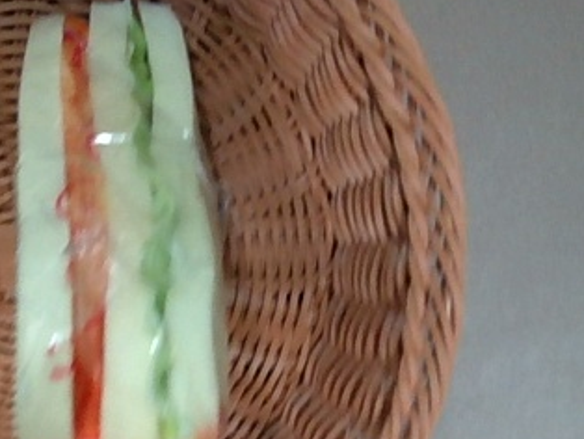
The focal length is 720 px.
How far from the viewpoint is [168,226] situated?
0.187 m

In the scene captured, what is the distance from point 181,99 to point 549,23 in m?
0.135

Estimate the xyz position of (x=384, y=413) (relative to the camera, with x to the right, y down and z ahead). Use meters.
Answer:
(0.029, 0.062, 0.227)

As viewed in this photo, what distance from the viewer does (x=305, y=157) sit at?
0.850ft

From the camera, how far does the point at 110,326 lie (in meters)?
0.180

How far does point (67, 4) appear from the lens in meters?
0.250

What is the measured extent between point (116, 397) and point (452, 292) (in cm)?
10.2

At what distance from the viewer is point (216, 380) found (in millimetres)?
198

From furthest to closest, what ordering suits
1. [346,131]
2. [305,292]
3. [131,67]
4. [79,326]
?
[305,292] > [346,131] > [131,67] > [79,326]

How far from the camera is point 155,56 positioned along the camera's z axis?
21.8 cm

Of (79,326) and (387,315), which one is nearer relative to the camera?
(79,326)

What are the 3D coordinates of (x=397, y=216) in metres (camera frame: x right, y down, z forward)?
(0.031, 0.000, 0.222)

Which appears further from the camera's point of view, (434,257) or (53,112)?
(434,257)

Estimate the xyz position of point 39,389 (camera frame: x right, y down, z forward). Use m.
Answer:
(-0.066, 0.045, 0.182)

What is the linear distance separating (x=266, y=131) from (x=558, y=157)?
0.104 metres

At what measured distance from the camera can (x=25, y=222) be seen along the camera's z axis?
183mm

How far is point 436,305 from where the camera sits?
219 millimetres

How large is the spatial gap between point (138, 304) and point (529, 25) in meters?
0.170

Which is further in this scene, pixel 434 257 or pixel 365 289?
pixel 365 289

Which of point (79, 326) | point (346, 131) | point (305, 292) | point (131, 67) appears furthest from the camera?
point (305, 292)

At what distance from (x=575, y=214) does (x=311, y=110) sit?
103mm

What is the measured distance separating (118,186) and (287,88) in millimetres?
88

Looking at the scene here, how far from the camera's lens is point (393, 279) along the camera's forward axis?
0.227 meters
